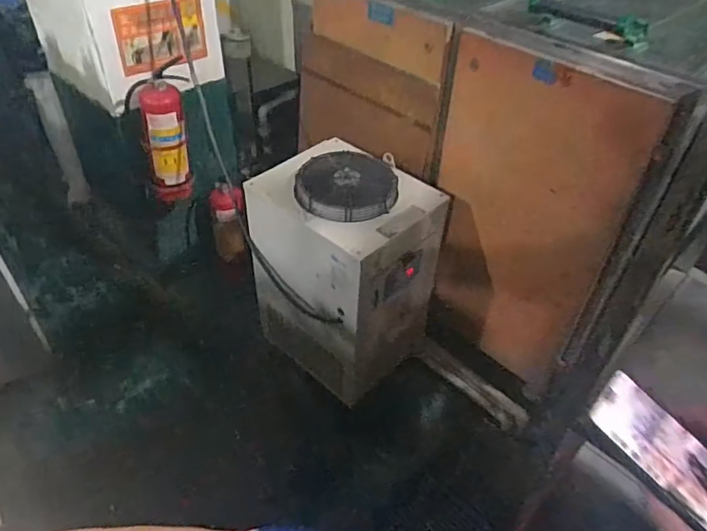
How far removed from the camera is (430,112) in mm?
1400

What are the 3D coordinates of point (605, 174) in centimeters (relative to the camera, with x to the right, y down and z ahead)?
(53.6, -19.3, 113.7)

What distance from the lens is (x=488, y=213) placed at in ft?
4.654

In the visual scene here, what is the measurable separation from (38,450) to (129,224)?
32.38 inches

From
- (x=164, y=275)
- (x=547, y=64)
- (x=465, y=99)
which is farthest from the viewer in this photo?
(x=164, y=275)

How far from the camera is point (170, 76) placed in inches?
59.52

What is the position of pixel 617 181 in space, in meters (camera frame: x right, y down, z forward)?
(0.557, -0.177, 1.129)

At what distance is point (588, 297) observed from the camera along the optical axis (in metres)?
1.284

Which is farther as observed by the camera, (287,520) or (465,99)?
(287,520)

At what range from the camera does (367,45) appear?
4.698ft

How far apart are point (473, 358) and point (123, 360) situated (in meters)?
1.285

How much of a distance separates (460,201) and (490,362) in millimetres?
527

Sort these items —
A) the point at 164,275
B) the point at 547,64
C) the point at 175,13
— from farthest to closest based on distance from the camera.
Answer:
the point at 164,275 > the point at 175,13 > the point at 547,64

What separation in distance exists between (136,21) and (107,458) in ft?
4.303

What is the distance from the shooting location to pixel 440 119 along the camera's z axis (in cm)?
139.0

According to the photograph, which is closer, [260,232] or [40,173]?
[260,232]

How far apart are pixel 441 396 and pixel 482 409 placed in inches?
4.90

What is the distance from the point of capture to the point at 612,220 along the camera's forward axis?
121.0cm

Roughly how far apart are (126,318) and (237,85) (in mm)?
986

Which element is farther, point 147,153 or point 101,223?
point 101,223

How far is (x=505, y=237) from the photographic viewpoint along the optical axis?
4.668 ft

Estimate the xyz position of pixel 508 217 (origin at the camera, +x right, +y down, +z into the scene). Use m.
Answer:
(0.402, -0.125, 1.390)

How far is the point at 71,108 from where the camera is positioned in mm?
1823
